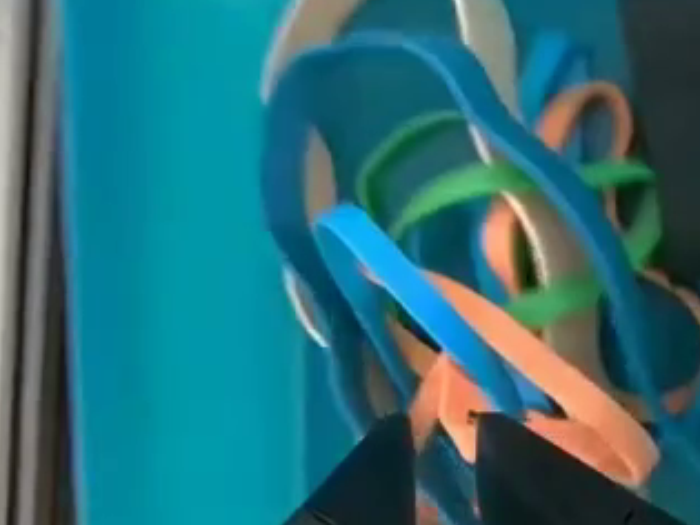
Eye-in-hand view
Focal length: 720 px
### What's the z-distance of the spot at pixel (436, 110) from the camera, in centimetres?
16.9 cm, roughly.

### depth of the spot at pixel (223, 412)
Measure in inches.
Around 7.7 in.

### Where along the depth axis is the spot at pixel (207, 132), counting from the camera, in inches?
The spot at pixel (207, 132) sits about 7.1 in away.

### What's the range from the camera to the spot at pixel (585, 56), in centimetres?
The camera is 15.1 cm from the spot at pixel (585, 56).

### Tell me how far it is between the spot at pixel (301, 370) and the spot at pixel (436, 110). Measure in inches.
Looks like 3.1 in.

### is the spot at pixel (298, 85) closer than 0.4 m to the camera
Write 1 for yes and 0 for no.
1

